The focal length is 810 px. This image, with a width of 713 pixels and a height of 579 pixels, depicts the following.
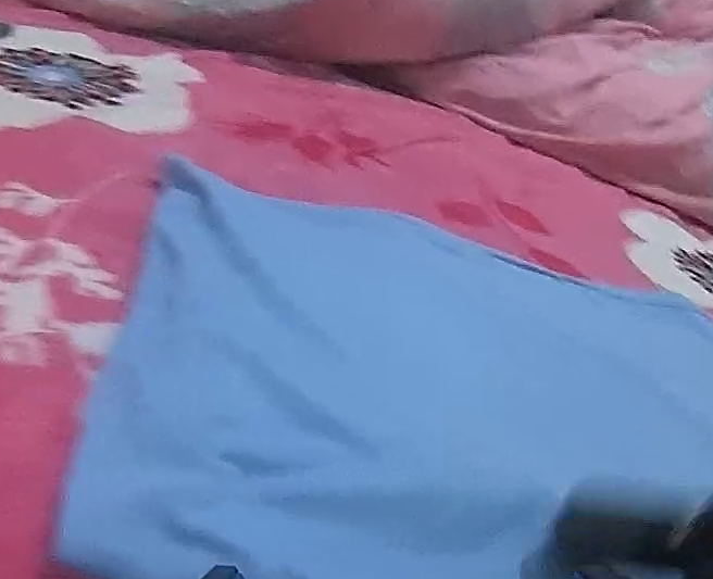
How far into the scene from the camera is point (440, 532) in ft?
0.81

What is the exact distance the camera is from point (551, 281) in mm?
481

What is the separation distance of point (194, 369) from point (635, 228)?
0.55 meters

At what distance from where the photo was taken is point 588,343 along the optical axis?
41.5 cm

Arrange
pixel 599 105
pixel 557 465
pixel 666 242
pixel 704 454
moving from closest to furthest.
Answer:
pixel 557 465 < pixel 704 454 < pixel 666 242 < pixel 599 105

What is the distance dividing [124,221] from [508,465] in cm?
21.2

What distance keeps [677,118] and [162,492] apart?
2.520ft

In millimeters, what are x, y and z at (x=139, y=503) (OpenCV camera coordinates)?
(-60, 57, 211)

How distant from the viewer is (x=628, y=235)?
696 mm

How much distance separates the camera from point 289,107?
66.9 cm

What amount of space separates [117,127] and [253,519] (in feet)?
1.13

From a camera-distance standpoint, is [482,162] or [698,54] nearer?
[482,162]

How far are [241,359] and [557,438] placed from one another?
13.1cm

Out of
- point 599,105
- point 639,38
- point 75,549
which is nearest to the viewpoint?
point 75,549

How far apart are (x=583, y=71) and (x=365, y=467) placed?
0.71 metres

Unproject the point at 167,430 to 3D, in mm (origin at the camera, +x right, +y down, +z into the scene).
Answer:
(-58, 42, 243)

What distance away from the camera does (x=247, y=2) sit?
0.71 meters

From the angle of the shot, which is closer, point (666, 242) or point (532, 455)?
point (532, 455)

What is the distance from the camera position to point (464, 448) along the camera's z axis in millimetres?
292

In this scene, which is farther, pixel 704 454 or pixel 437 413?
pixel 704 454

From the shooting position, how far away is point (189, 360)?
0.28 m

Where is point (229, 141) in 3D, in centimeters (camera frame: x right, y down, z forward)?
(-8.6, -10.1, 54.6)

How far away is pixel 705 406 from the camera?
1.317ft
